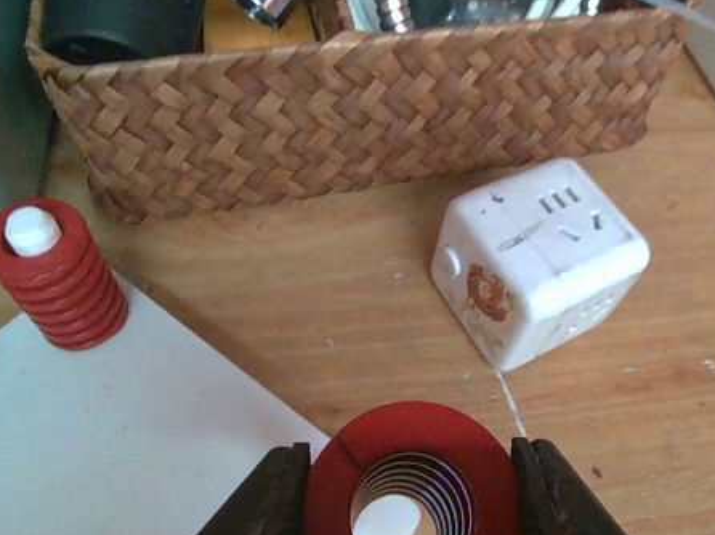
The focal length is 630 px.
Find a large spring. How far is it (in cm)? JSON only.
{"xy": [64, 287], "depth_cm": 19.1}
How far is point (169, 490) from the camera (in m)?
0.200
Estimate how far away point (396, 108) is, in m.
0.249
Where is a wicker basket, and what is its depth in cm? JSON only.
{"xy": [222, 130], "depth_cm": 23.6}
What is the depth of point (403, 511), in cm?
20.4
